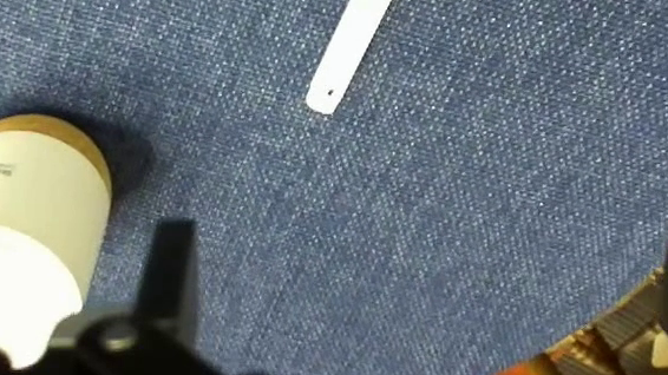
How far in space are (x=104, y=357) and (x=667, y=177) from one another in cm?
45.2

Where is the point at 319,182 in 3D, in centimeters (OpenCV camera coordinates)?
(-0.9, -0.3, 49.0)

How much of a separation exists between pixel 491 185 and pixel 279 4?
163 millimetres

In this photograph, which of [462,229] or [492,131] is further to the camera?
[462,229]

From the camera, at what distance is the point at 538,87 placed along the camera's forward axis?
1.528 feet

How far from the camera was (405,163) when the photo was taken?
0.486m

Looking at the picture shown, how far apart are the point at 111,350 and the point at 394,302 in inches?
17.42

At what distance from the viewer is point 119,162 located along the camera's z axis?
1.558 feet

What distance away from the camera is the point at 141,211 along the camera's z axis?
49.4 cm

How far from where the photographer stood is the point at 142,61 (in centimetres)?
44.2

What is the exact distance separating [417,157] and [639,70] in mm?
123

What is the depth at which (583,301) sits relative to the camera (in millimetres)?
554

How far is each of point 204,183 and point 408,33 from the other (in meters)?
0.142

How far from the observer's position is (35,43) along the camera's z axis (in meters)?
0.433

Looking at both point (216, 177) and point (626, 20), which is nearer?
point (626, 20)

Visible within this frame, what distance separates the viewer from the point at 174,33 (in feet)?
1.423

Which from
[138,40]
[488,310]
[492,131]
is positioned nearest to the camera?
[138,40]

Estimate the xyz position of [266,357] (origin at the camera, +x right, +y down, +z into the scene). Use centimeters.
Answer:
(-4.5, 11.1, 56.7)

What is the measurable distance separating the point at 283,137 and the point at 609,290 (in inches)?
9.01

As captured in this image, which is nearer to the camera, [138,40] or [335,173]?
[138,40]

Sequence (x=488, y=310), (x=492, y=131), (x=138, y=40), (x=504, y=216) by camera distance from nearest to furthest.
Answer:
(x=138, y=40) < (x=492, y=131) < (x=504, y=216) < (x=488, y=310)

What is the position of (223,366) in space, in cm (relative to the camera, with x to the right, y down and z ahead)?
(-7.3, 11.7, 57.0)

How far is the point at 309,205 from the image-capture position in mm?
499
